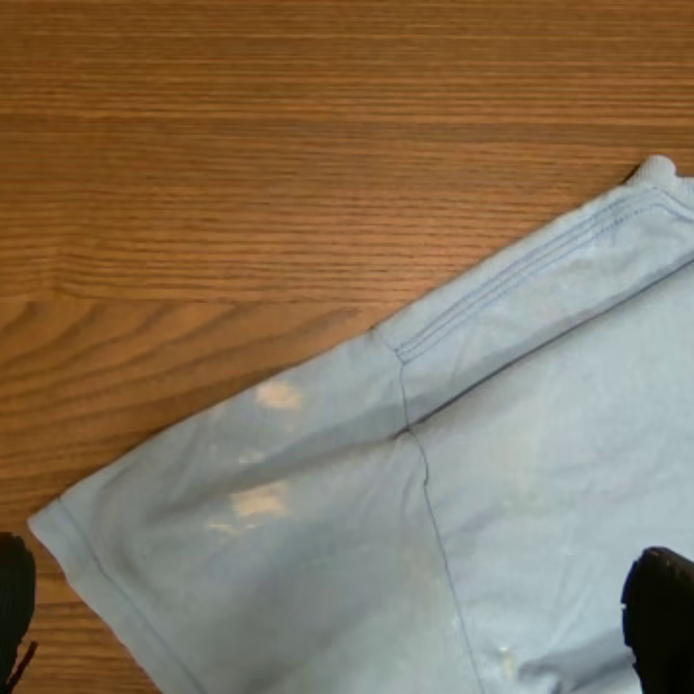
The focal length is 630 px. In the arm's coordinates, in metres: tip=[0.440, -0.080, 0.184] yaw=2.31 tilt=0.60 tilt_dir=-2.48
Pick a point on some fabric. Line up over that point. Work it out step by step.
Fabric: at (654, 386)
Spot straight below the gripper: (309, 481)
Offset right in the picture ≈ 0.161 m
Offset up in the picture ≈ 0.045 m
Picture right, in the arm's axes = (cos(yaw), sin(yaw)) = (cos(2.31), sin(2.31)) = (-0.674, 0.739)
Picture up, in the arm's axes = (-sin(yaw), cos(yaw)) = (-0.739, -0.674)
Move = offset right × picture right + offset up × picture up = 0.161 × (-0.674, 0.739) + 0.045 × (-0.739, -0.674) = (-0.142, 0.089) m
Goal = tip + move = (0.440, -0.080) + (-0.142, 0.089) = (0.298, 0.009) m
Length of the move = √((-0.142)² + 0.089²) = 0.168 m
Lined up before moving (within 0.02 m)? 0.168 ≥ 0.02, so no
